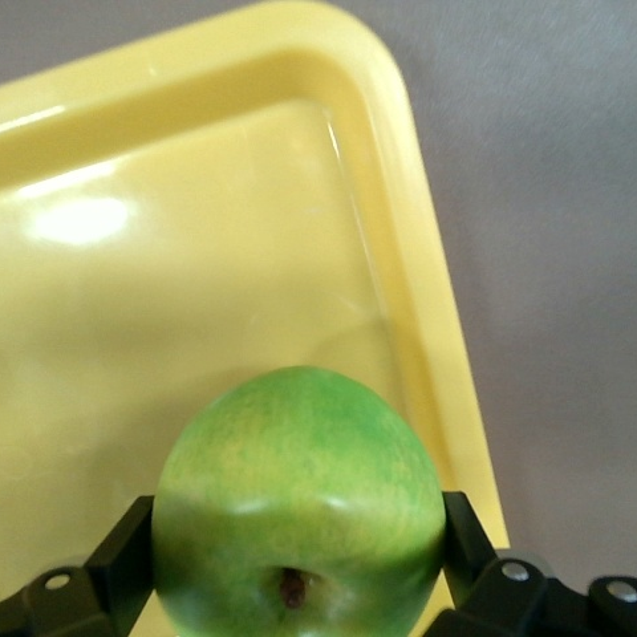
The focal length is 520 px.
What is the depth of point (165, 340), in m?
0.20
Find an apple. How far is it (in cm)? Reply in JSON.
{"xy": [297, 506], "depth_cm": 11.4}
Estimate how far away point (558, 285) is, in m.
0.20
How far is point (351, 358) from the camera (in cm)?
20.2
